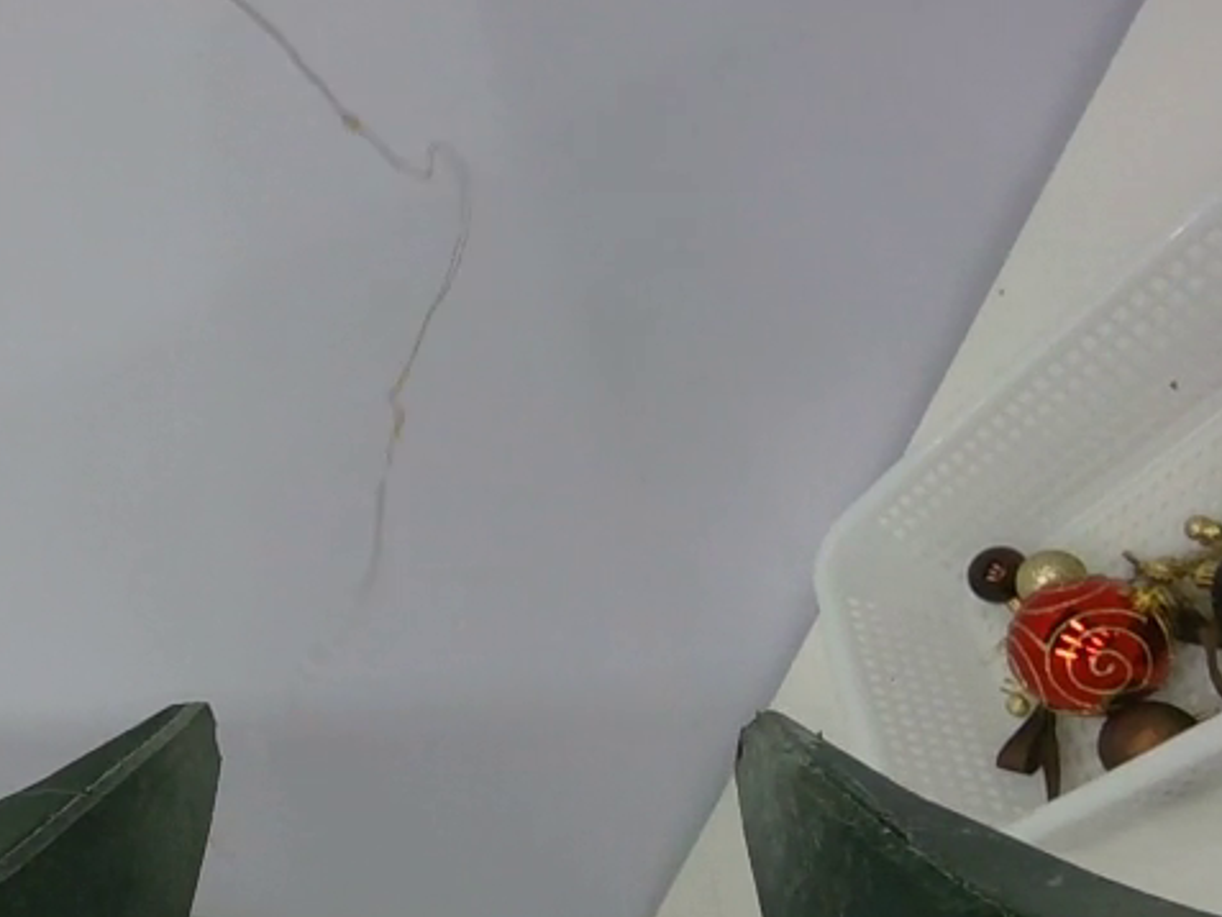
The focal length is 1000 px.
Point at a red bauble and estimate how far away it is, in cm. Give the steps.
Position in the image: (1084, 646)
Opposite edges: (1059, 584), (1111, 701)
Apparent span = √((1111 − 1059)² + (701 − 584)²) = 128 px
Actual span ≈ 6.5 cm
Distance from the camera = focal length × actual span ÷ apparent span = 1000 × 6.5 ÷ 128 = 50.8 cm
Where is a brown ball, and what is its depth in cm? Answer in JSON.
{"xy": [1143, 723], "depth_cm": 49.8}
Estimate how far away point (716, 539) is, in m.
0.793
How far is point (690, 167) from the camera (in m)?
0.703
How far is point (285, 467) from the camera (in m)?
0.701
